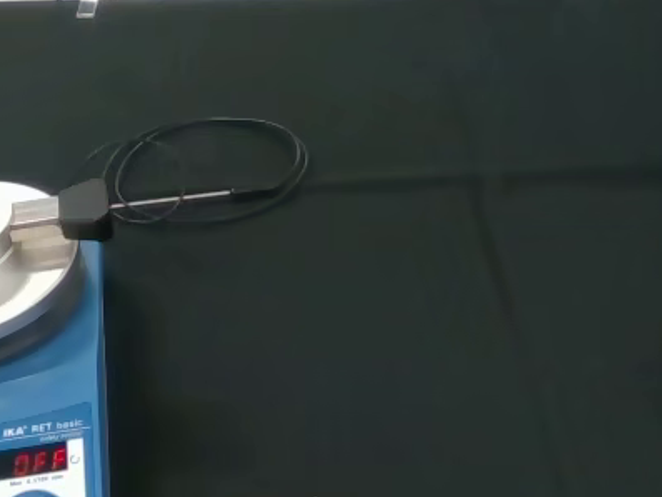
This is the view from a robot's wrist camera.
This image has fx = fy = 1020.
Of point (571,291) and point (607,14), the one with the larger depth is point (607,14).
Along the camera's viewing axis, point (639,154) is 828 mm out.
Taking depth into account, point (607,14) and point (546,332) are 442 mm apart.
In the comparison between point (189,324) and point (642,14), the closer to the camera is point (189,324).
